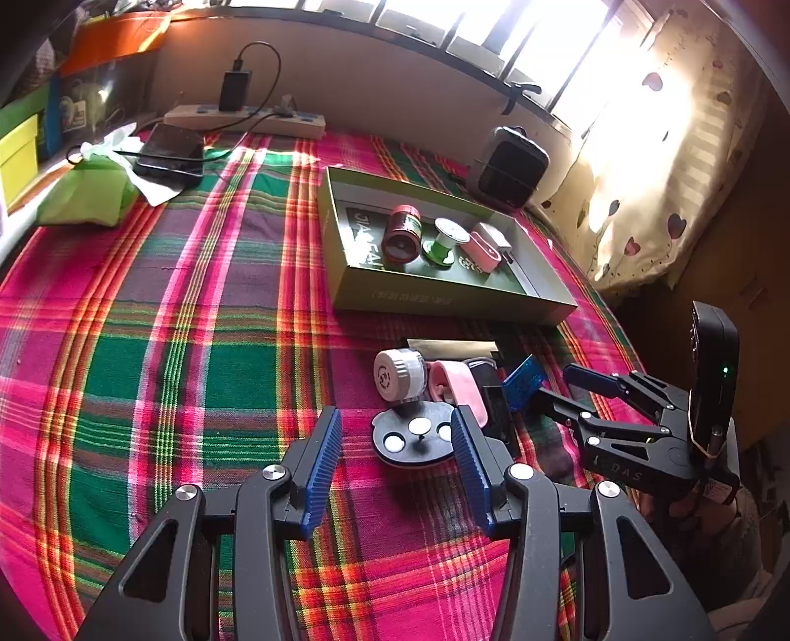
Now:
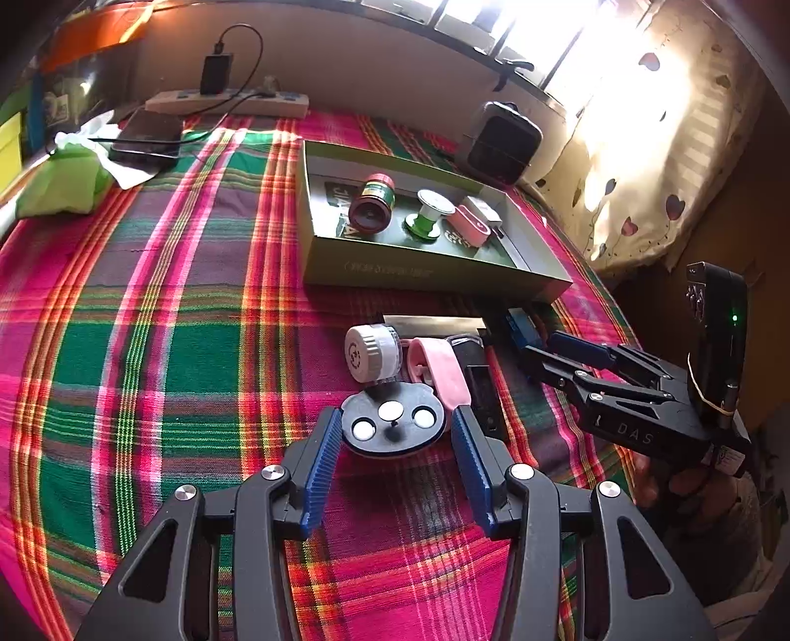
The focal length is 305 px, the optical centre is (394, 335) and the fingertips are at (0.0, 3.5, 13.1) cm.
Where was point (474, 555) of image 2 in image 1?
[489, 557]
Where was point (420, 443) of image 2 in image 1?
[443, 455]
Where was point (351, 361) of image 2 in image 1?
[380, 381]
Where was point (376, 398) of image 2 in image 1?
[402, 415]
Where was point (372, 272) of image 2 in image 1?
[397, 300]
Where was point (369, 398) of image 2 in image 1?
[396, 415]
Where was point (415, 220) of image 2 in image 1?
[431, 246]
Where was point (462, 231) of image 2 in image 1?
[475, 257]
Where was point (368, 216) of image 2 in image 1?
[399, 247]
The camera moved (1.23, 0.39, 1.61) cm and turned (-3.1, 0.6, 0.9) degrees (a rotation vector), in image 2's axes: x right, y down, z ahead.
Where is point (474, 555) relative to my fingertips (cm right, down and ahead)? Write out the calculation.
Match in image 1: (489, 557)
Lens distortion: too large to triangulate
Depth by eye ~ 11.7 cm
Right of the camera ~ 4.0 cm
Down from the camera ~ 10.9 cm
Offset = (right, down, depth) - fingertips = (4.0, 10.9, 11.7) - (0.0, 3.5, 13.1) = (4.0, 7.4, -1.4) cm
Between the fingers? no
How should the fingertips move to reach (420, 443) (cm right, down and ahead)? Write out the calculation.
Match in image 1: (443, 455)
Lens distortion: too large to triangulate
Depth by eye ~ 11.7 cm
Right of the camera ~ 1.1 cm
Down from the camera ~ 4.4 cm
Offset = (right, down, depth) - fingertips = (1.1, 4.4, 11.7) - (0.0, 3.5, 13.1) = (1.1, 0.9, -1.4) cm
Between the fingers? yes
